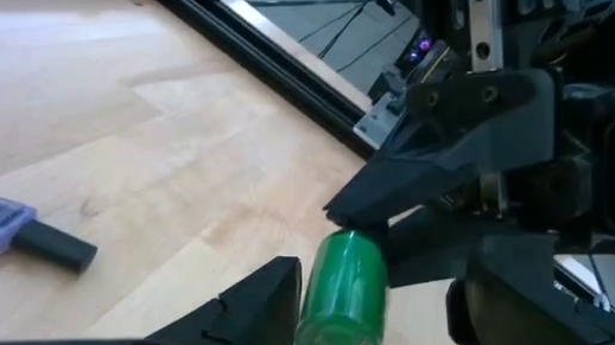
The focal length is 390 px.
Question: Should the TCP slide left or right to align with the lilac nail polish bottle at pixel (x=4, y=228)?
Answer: Left

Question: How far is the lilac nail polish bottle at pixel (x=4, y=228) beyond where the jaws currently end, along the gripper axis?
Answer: 6.2 centimeters

